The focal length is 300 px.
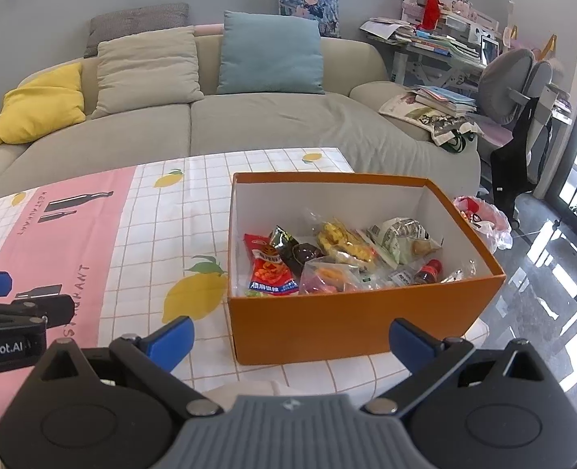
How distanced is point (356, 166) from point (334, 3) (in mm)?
1054

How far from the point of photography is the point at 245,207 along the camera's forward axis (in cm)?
43.2

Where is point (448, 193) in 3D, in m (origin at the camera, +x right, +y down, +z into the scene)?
(0.580, -0.156, 0.993)

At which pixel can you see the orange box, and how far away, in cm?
(350, 323), 27.6 cm

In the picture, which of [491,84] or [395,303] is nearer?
[395,303]

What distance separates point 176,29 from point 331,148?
929 millimetres

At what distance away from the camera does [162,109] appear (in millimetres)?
967

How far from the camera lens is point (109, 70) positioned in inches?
37.55

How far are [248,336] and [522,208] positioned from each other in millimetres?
1922

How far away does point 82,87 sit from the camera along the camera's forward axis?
100.0cm

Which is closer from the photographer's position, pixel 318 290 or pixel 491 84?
pixel 318 290

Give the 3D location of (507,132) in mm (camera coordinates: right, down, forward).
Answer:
(1047, -503, 1129)

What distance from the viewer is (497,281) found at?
275 millimetres

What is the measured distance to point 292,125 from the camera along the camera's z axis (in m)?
0.86

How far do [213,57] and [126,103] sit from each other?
0.44 m

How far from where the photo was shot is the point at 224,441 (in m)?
0.04

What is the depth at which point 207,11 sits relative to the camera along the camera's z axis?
1.17 m

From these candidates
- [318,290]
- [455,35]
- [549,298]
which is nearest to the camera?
[318,290]
